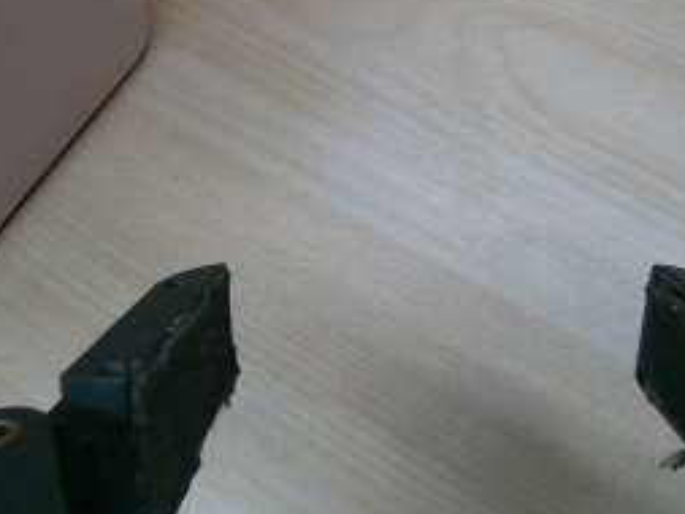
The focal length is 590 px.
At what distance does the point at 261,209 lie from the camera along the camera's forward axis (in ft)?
0.521

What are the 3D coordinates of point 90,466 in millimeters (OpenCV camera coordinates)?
(-28, 23, 67)

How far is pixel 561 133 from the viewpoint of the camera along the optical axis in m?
0.153

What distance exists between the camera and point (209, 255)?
0.156m

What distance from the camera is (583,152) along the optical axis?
0.491 feet

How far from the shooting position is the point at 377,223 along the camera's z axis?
0.152 meters

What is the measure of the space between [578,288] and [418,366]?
43 millimetres

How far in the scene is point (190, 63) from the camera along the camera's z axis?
178 mm

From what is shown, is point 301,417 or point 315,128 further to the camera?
point 315,128

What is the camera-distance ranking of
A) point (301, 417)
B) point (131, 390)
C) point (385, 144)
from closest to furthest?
point (131, 390), point (301, 417), point (385, 144)

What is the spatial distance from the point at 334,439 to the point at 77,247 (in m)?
0.087

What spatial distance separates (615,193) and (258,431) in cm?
10.6

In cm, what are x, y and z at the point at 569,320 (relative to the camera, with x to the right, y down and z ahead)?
(5.4, 1.5, 13.7)

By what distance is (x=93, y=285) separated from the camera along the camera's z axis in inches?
6.26

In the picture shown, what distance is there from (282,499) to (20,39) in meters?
0.123

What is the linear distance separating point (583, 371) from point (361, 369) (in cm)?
5.2

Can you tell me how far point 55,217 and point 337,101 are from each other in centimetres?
8.4

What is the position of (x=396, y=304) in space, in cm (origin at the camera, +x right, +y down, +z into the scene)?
(1.4, 1.2, 14.5)

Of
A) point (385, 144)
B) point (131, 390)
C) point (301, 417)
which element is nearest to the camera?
point (131, 390)

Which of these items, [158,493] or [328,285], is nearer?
[158,493]

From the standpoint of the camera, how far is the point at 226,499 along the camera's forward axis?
13.6cm

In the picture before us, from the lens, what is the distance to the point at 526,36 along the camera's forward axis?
16.4 cm
